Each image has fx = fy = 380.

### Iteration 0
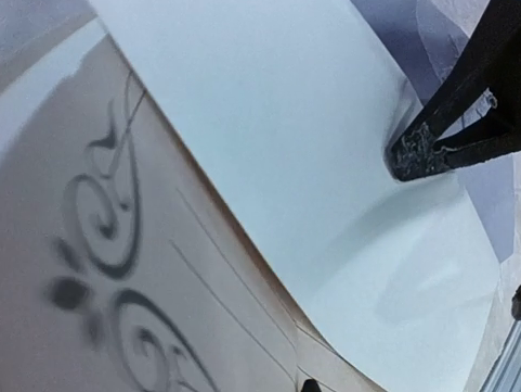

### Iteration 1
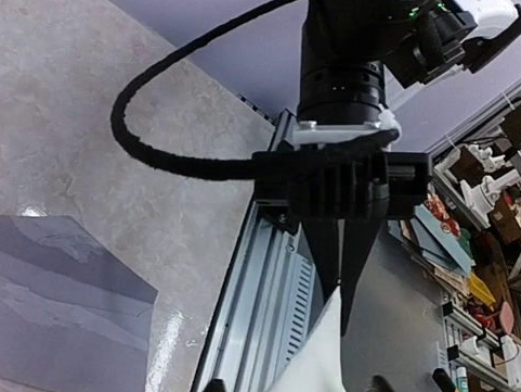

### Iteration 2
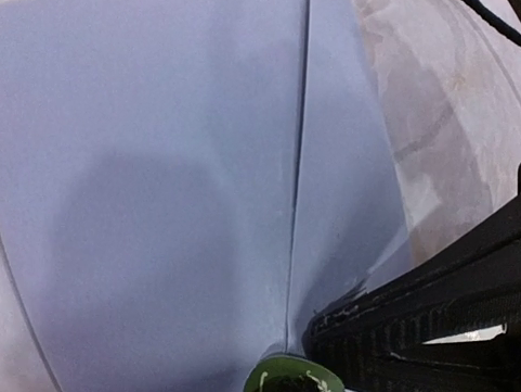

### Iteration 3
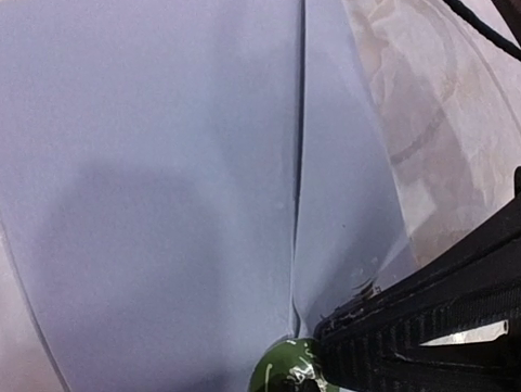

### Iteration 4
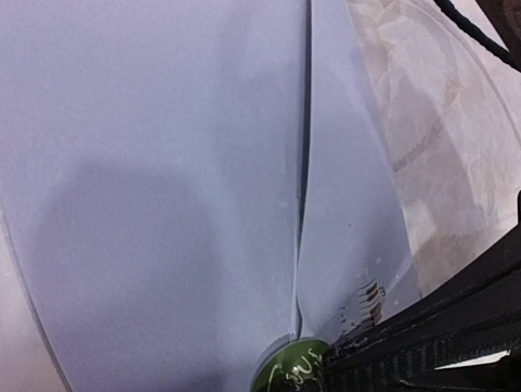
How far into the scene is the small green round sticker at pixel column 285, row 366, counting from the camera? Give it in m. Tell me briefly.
Maybe 0.093m.
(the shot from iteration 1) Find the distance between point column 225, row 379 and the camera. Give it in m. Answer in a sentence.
I'd estimate 0.378m.
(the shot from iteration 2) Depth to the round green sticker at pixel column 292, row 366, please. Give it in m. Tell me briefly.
About 0.090m from the camera.
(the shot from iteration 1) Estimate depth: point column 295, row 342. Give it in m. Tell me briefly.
Around 0.464m.
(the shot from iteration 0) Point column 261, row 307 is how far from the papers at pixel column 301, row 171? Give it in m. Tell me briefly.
Close to 0.046m.
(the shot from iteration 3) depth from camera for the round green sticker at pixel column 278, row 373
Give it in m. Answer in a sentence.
Its depth is about 0.092m.
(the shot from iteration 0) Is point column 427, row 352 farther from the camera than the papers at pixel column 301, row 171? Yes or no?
yes
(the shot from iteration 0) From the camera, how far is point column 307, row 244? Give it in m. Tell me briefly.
Estimated at 0.124m.
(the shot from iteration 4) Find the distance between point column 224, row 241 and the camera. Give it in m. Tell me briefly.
Close to 0.089m.
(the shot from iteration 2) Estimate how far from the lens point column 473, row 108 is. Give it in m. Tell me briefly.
Approximately 0.153m.
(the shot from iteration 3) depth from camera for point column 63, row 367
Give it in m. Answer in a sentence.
It's roughly 0.068m from the lens.
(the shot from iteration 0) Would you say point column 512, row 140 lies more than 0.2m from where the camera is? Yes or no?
no
